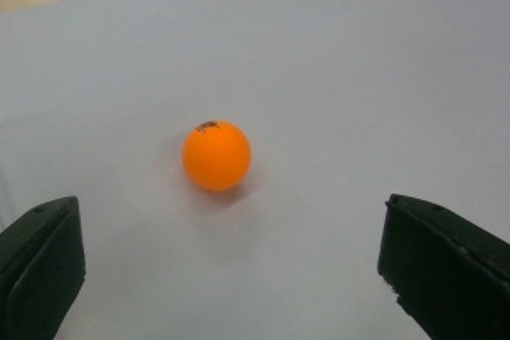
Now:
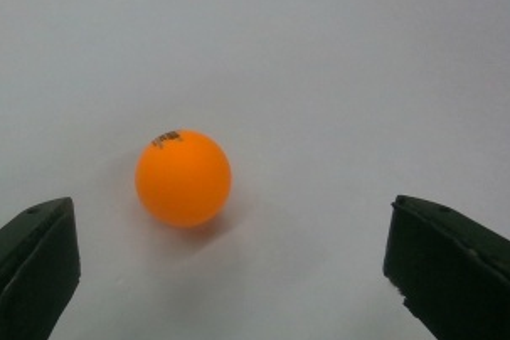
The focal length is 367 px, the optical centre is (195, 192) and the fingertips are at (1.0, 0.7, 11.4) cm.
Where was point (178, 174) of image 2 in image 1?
[215, 151]
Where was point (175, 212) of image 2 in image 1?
[209, 180]
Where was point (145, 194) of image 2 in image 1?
[188, 166]
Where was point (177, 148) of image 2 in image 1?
[214, 134]
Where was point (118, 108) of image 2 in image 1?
[162, 103]
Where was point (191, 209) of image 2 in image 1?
[220, 179]
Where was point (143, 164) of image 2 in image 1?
[189, 143]
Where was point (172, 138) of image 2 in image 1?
[211, 126]
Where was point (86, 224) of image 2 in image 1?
[142, 188]
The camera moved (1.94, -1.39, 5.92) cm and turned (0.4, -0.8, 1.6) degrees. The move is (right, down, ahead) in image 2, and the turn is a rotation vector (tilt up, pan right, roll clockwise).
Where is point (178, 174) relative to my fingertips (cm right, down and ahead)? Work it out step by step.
Match in image 1: (215, 151)
Lens distortion: small
Corrected for the turn = (215, 151) rotated by (-0.4, 0.8, -1.6) degrees = (219, 153)
Disparity in x = 219 − 178 = 41 px
Pixels from centre = 219 − 195 = 24 px
Depth = (focal length × move right − pixels from centre × move ahead) / disparity = (367 × 1.94 − 24 × 5.92) / 41 = (711.98 − 142.08) / 41 = 569.9 / 41 = 13.9 cm
Right of the camera = (x − centre x) × depth / focal length = (178 − 195) × 13.9 / 367 = -0.6 cm
Down from the camera = (y − centre y) × depth / focal length = (174 − 192) × 13.9 / 367 = -0.7 cm
Offset = (right, down, depth) − fingertips = (-0.6, -0.7, 13.9) − (1.0, 0.7, 11.4) = (-1.6, -1.4, 2.5) cm
Between the fingers? no
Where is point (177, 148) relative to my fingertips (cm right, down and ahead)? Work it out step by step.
Match in image 1: (214, 134)
Lens distortion: small
Corrected for the turn = (214, 134) rotated by (-0.4, 0.8, -1.6) degrees = (218, 136)
Disparity in x = 218 − 177 = 41 px
Pixels from centre = 218 − 195 = 23 px
Depth = (focal length × move right − pixels from centre × move ahead) / disparity = (367 × 1.94 − 23 × 5.92) / 41 = (711.98 − 136.16) / 41 = 575.82 / 41 = 14.0 cm
Right of the camera = (x − centre x) × depth / focal length = (177 − 195) × 14.0 / 367 = -0.7 cm
Down from the camera = (y − centre y) × depth / focal length = (148 − 192) × 14.0 / 367 = -1.7 cm
Offset = (right, down, depth) − fingertips = (-0.7, -1.7, 14.0) − (1.0, 0.7, 11.4) = (-1.7, -2.4, 2.6) cm
Between the fingers? no
